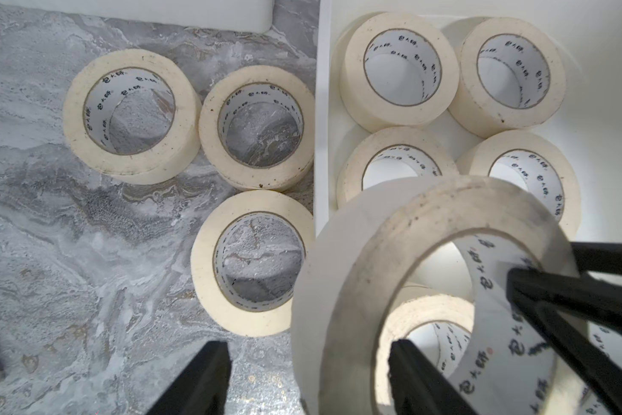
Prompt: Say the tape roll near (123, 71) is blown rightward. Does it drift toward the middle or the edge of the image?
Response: the middle

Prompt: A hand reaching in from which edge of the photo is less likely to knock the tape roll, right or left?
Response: right

